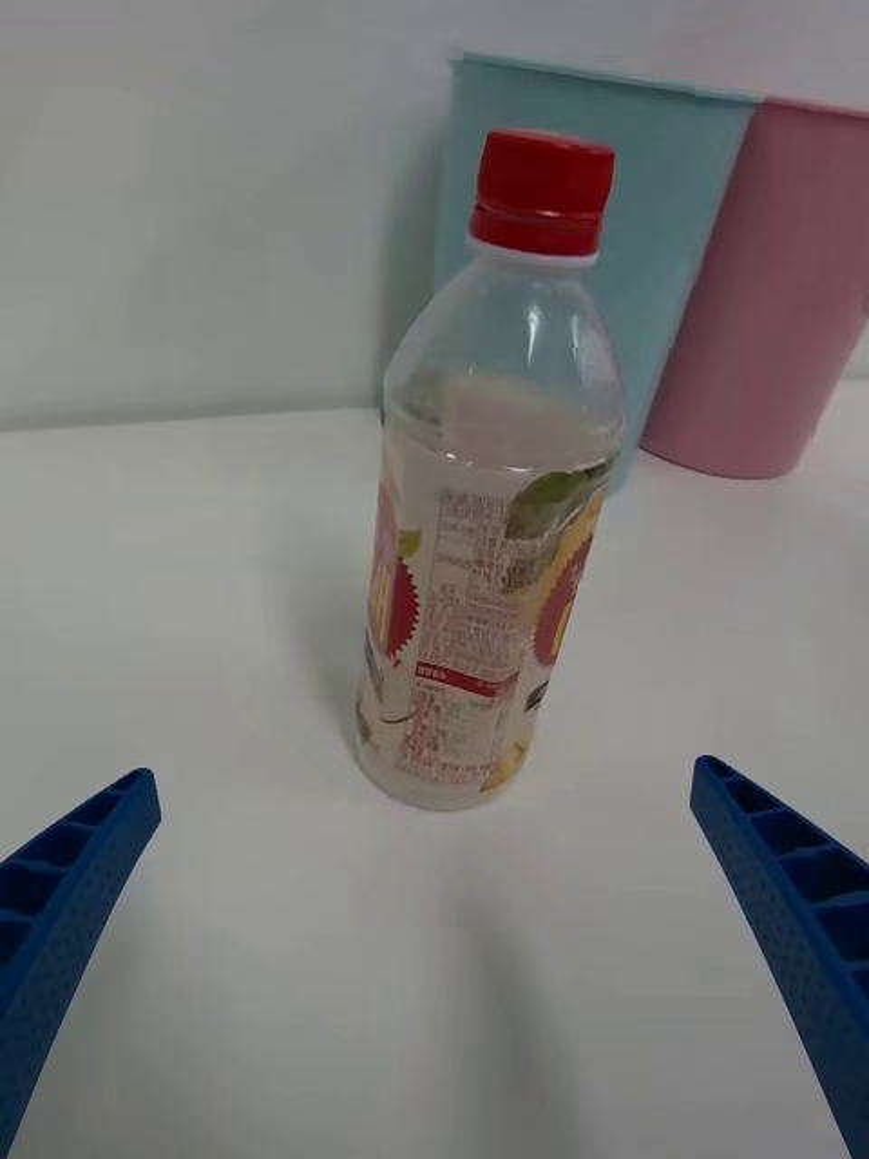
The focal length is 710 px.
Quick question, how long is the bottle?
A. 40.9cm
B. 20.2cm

B

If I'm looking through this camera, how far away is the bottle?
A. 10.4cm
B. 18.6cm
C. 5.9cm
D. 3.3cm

B

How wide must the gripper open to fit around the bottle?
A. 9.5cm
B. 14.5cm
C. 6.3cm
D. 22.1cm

C

